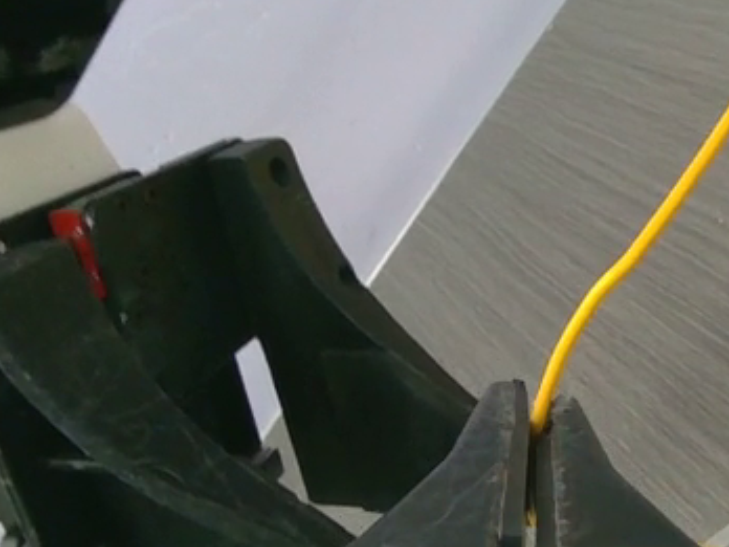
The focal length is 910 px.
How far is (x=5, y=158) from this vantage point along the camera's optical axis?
0.662 feet

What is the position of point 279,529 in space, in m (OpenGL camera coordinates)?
(-0.015, -0.047, -0.173)

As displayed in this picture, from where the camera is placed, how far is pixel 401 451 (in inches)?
8.98

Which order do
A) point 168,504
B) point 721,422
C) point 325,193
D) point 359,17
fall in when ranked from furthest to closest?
point 325,193, point 359,17, point 721,422, point 168,504

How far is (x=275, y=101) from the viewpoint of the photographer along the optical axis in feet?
2.463

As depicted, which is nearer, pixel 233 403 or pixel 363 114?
pixel 233 403

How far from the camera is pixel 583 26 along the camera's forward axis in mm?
658

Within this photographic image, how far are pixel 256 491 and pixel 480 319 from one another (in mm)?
431

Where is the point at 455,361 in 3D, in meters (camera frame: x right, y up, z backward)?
(0.061, -0.058, -0.595)

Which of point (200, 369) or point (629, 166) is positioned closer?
point (200, 369)

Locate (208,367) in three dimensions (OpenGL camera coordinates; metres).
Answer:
(-0.035, -0.022, -0.225)

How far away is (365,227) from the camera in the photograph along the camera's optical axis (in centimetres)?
81.4

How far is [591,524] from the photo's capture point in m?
0.086

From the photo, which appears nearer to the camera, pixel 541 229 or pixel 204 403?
pixel 204 403

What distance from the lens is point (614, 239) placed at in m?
0.520

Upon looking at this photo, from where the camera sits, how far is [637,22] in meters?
0.603

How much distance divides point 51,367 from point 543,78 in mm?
555

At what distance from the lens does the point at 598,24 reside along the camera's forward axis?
2.101 feet

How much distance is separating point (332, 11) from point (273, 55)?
0.188 feet

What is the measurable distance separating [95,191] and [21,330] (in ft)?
0.168

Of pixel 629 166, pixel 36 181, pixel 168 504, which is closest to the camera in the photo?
pixel 168 504

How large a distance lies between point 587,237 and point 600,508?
468mm

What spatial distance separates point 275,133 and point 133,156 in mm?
107
